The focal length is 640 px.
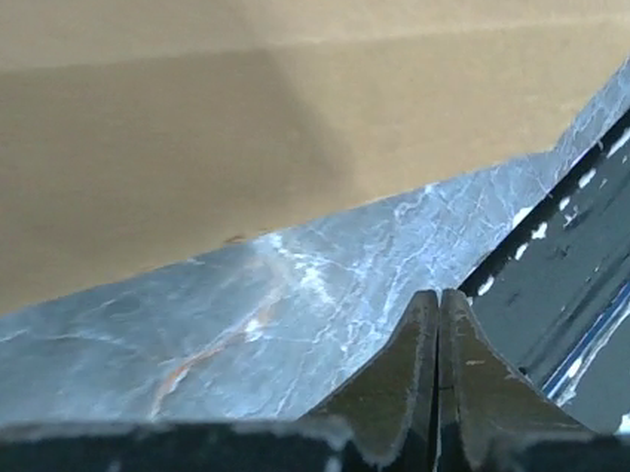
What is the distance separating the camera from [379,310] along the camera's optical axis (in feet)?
0.696

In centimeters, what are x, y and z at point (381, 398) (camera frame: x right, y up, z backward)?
(0.9, -2.2, -8.6)

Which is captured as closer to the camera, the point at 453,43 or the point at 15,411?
the point at 453,43

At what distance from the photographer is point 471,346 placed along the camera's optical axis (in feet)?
0.340

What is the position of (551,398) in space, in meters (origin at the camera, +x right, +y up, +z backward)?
(0.097, -0.067, -0.252)

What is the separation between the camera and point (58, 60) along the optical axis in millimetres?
103

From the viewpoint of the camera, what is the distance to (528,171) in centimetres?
23.4

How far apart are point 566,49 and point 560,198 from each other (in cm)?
10.1

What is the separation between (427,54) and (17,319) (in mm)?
113

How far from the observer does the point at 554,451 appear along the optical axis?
31 millimetres

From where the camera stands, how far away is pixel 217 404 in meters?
0.192

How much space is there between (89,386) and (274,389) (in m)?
0.050

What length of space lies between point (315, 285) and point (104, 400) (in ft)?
0.208

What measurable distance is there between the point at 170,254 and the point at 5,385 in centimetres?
5.0

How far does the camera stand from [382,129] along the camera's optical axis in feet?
0.498

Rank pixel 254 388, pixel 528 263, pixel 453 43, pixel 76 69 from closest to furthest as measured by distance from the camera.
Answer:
1. pixel 76 69
2. pixel 453 43
3. pixel 254 388
4. pixel 528 263

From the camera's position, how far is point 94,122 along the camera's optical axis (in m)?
0.114

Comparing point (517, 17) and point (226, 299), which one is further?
point (226, 299)

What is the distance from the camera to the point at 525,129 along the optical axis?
0.187m

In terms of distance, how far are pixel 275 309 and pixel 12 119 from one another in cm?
10.2

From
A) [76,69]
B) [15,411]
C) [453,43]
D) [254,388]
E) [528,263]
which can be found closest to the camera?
[76,69]

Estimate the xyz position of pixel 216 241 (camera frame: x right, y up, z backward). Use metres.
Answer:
(-0.022, -0.001, -0.160)

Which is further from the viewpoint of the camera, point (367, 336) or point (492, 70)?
point (367, 336)
